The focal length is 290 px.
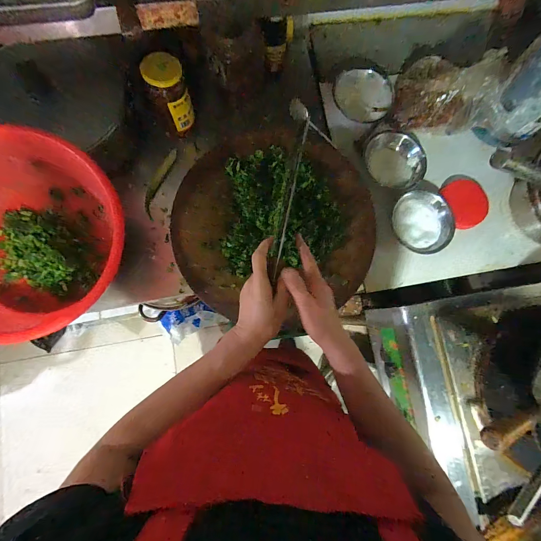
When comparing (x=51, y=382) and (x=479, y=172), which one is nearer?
(x=479, y=172)

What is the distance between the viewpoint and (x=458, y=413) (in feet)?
2.22

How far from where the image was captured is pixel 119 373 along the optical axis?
4.774ft

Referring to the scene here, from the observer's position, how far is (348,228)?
0.64 meters

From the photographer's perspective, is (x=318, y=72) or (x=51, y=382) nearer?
(x=318, y=72)

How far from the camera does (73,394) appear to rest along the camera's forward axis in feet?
4.61

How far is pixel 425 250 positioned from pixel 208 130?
63.9 centimetres

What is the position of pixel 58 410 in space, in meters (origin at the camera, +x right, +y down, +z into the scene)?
(-1.018, 0.672, 1.377)

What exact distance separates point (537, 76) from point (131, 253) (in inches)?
45.20

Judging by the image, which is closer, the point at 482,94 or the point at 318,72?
the point at 482,94

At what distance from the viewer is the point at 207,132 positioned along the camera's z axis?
0.75 meters

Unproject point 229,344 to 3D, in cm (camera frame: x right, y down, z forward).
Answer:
(-5.9, 10.7, 41.2)

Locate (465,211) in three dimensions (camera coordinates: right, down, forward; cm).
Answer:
(52.1, -15.7, 76.4)

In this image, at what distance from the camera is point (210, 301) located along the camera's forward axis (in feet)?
2.07

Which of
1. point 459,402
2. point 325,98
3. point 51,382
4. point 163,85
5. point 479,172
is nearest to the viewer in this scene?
point 163,85

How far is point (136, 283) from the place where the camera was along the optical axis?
975mm

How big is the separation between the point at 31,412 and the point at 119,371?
39.4 centimetres

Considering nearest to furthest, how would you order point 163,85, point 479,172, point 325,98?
point 163,85 → point 325,98 → point 479,172

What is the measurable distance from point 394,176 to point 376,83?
254 mm

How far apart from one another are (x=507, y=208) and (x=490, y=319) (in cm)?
32.6

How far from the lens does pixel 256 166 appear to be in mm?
640

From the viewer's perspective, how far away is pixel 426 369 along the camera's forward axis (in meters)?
0.66

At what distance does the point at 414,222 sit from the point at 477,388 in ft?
1.40
